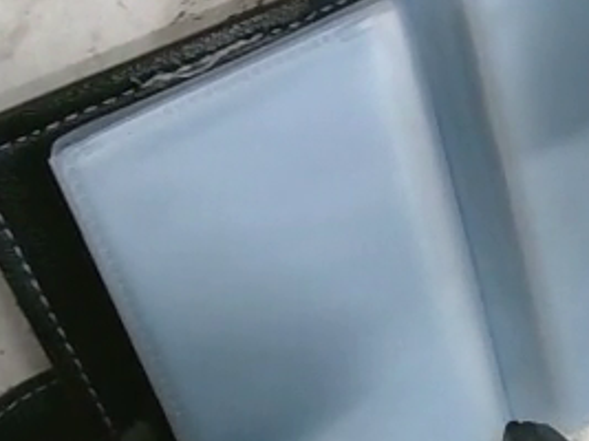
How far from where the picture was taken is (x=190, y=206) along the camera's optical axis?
0.469 feet

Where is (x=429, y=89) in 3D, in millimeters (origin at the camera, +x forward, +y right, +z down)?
(159, 22, -21)

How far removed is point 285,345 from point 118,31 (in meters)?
0.06

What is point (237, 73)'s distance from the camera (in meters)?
0.14

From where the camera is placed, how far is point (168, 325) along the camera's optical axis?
0.15 m

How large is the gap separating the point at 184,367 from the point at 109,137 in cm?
3.7

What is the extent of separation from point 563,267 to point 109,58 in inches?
3.53

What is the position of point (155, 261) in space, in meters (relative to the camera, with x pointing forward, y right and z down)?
(0.142, -0.020, 0.006)

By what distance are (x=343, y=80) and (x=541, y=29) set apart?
37 mm

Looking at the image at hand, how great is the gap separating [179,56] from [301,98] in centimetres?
1.9

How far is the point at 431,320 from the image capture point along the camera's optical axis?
0.17 m

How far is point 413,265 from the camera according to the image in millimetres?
165

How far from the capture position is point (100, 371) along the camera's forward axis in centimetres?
15.1

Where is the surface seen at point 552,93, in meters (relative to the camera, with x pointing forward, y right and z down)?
(0.165, 0.045, -0.022)

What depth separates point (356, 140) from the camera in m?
0.15

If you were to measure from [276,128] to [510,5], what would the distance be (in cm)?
4.5

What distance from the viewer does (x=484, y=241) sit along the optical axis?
0.17 meters

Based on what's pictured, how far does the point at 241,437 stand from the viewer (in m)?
0.16
